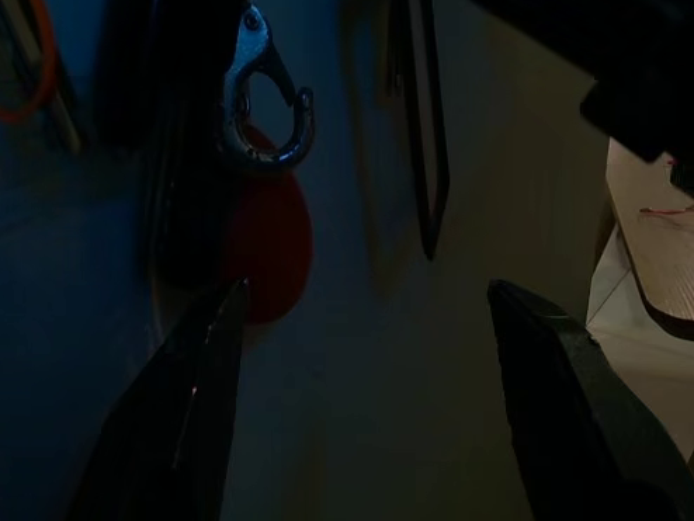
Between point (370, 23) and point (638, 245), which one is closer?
point (370, 23)

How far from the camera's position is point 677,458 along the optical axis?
0.068 meters

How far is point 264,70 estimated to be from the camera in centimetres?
11.2

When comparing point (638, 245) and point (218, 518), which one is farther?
point (638, 245)

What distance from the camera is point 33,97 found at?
0.086 metres

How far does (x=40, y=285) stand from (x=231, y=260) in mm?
41

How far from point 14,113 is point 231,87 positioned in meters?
0.039

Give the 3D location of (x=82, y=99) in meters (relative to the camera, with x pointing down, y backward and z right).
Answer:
(-0.028, -0.093, -0.045)

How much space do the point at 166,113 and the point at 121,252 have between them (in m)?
0.028

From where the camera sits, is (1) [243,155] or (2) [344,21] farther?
(2) [344,21]

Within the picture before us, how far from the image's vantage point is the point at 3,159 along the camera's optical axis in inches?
3.33

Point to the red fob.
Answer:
(263,240)

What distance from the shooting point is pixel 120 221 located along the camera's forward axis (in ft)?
0.345

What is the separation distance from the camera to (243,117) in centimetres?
11.3

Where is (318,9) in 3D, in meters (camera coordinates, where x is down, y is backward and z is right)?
(-0.069, -0.151, -0.008)

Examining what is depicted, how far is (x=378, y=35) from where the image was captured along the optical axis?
0.569 feet

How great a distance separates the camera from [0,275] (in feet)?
0.288
